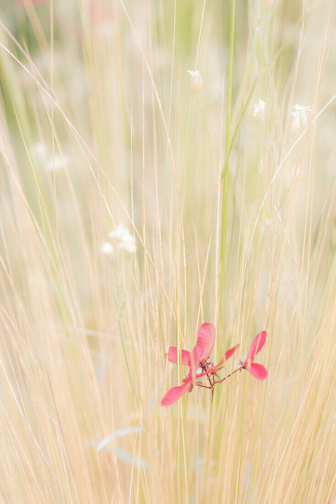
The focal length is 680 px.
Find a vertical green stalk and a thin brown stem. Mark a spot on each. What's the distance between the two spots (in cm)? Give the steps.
Vertical green stalk: pixel (119, 316), depth ~ 34.6 cm
Thin brown stem: pixel (229, 375), depth ~ 32.5 cm
Gap across the image ~ 6.0 cm
Depth gap = 34.6 - 32.5 = 2.1 cm
Straight-line distance = sqrt(gap across the image**2 + depth gap**2) = sqrt(6.0**2 + 2.1**2) = 6.4 cm
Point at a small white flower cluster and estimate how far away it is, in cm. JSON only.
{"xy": [119, 242], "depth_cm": 35.2}
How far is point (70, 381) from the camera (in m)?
0.445
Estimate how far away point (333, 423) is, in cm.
38.0
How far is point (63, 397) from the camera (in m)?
0.426
